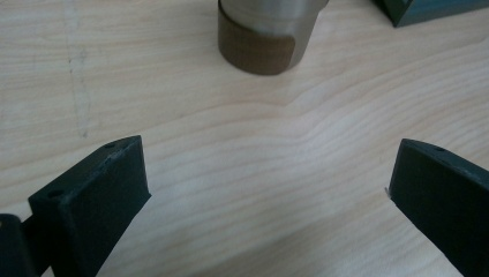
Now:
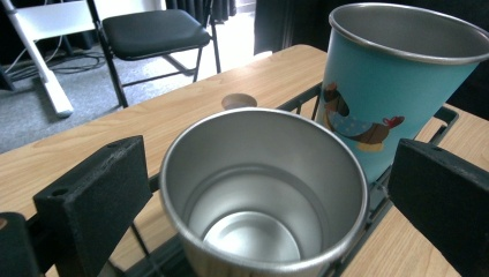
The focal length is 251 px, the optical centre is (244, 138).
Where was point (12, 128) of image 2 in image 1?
out of view
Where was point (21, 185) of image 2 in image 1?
out of view
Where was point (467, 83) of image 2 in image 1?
out of view
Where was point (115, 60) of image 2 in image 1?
out of view
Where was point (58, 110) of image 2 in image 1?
out of view
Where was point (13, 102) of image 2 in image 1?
out of view
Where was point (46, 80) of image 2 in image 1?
out of view
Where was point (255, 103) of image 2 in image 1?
out of view
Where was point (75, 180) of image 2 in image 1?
on the gripper
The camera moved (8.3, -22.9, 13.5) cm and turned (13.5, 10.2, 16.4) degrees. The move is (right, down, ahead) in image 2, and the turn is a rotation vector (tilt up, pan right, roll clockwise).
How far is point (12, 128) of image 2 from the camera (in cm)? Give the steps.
Match in image 1: out of view, so can't triangulate
Depth ≈ 116.2 cm
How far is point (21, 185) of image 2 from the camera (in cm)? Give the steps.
Match in image 1: out of view, so can't triangulate
Depth ≈ 23.7 cm
